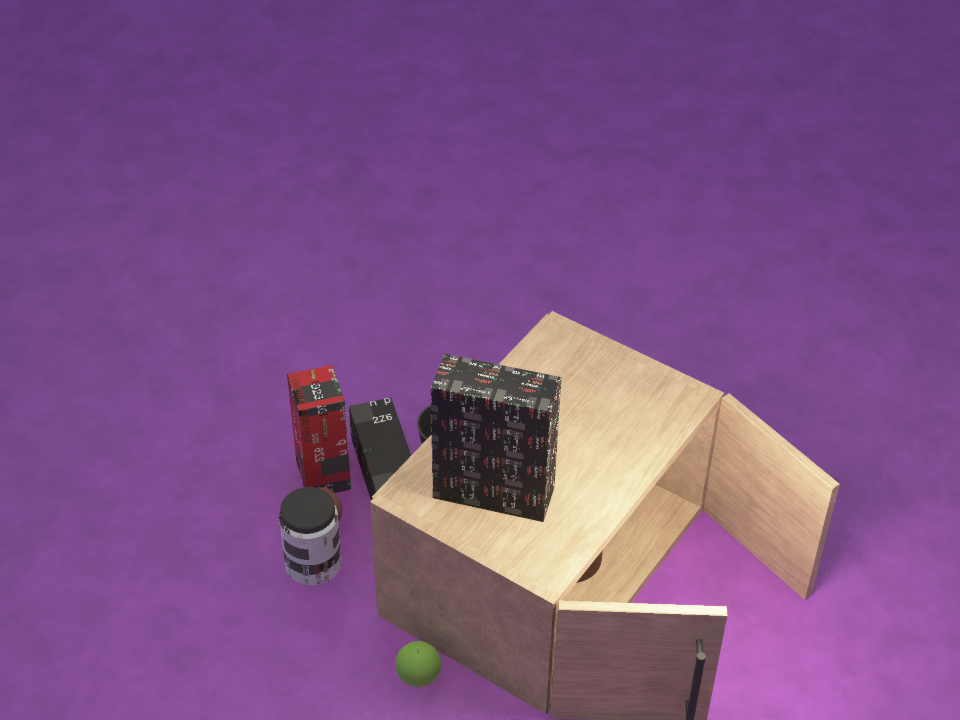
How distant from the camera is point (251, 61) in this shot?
10.694 feet

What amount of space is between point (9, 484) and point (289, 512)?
49.1 centimetres

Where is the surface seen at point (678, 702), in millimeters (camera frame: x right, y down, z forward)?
(262, 451, 2180)

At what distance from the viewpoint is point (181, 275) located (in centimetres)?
282.6

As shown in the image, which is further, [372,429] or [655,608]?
[372,429]

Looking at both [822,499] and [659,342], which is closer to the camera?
[822,499]

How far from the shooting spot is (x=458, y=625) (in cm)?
221.9

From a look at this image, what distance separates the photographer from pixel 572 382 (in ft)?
7.58

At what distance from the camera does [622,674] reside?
213.8 centimetres

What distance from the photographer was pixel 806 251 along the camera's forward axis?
2882 mm

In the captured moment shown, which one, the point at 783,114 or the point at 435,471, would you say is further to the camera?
the point at 783,114

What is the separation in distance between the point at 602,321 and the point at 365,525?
0.57 m

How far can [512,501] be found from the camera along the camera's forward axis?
2.12 metres

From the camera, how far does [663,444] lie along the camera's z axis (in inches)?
87.90

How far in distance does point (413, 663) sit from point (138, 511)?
0.52 m

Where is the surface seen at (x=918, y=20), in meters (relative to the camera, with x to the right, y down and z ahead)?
(0.895, -0.693, 3.378)

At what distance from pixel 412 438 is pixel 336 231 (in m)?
0.51

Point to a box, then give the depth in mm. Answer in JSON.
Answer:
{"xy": [494, 436], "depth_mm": 2044}
